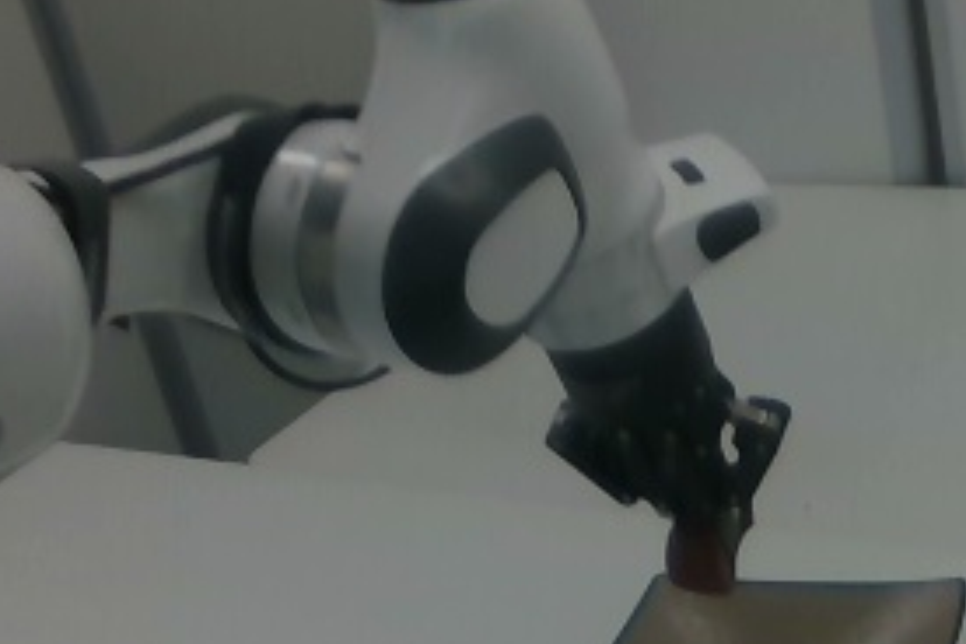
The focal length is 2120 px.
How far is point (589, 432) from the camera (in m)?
1.069
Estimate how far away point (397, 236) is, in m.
0.820
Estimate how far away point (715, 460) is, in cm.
106.6
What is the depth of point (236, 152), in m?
0.869
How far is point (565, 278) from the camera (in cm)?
92.7
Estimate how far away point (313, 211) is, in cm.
83.8
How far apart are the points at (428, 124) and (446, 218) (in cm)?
4.0
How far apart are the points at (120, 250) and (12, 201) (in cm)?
16.9
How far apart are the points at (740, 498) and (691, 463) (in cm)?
3.4
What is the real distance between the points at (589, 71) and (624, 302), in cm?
10.8
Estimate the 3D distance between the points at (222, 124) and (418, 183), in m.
0.118
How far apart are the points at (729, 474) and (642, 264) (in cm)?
16.2
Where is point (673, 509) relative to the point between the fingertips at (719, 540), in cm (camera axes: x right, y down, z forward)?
-2.3, -1.5, -2.7
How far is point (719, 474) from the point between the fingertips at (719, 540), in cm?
5.2
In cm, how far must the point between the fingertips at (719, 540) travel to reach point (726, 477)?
5.6
